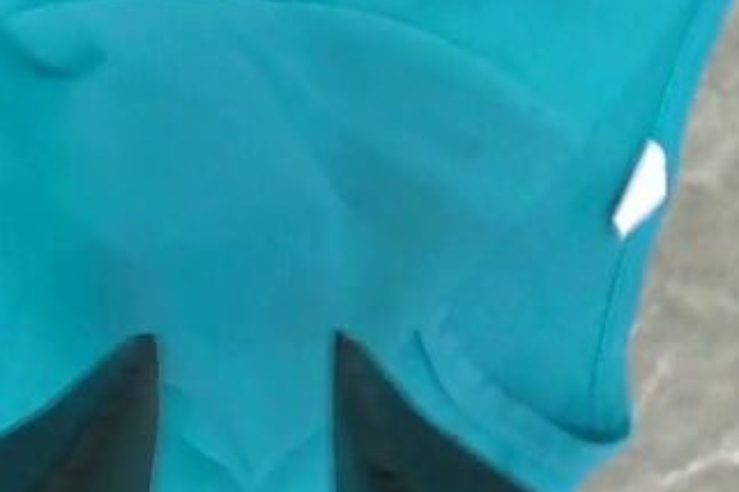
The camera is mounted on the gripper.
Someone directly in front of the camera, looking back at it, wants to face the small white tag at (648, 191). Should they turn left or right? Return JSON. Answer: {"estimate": "left"}
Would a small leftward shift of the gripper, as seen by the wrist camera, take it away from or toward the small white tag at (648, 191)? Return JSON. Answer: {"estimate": "away from"}
